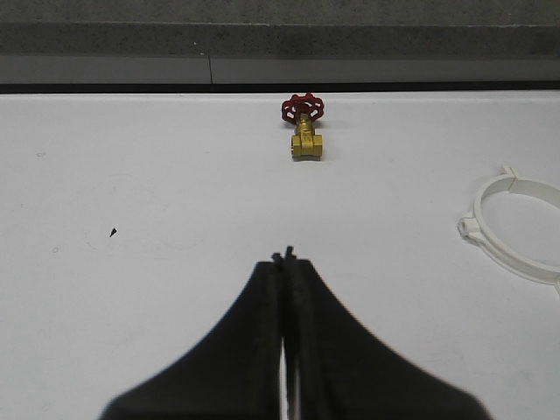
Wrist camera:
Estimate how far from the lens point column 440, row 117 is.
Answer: 55.3 centimeters
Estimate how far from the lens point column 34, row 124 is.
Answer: 51.9 centimeters
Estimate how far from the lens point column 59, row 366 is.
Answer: 32.8 centimeters
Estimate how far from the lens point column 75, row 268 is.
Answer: 38.7 centimeters
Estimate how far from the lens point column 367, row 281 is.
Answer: 38.6 centimeters
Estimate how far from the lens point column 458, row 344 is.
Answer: 34.8 centimeters
